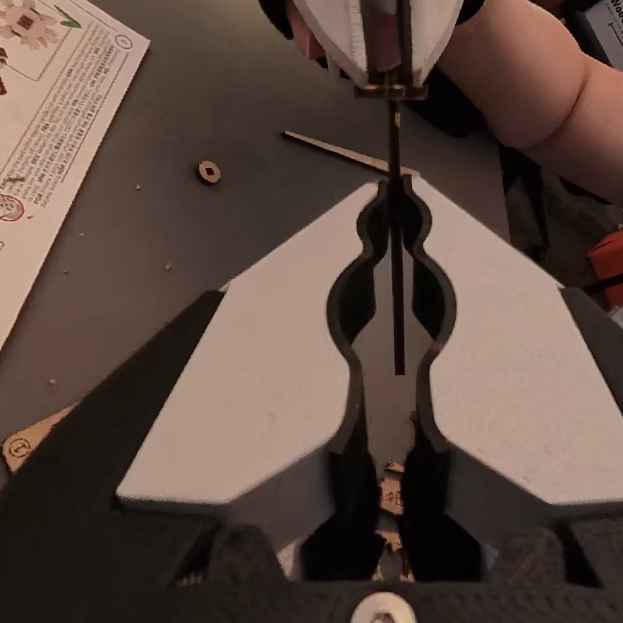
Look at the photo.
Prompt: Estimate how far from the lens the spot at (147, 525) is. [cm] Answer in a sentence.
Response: The spot at (147, 525) sits about 7.0cm away.

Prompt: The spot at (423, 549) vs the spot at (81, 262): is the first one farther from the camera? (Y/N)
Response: Y

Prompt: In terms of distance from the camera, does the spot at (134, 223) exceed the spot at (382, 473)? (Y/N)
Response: N

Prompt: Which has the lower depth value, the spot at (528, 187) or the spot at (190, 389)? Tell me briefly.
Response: Closer: the spot at (190, 389)

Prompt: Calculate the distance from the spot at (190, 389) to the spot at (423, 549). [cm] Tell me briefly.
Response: Somewhere around 19.5cm.

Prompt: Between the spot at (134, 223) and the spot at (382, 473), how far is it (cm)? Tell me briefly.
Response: ~14.4cm

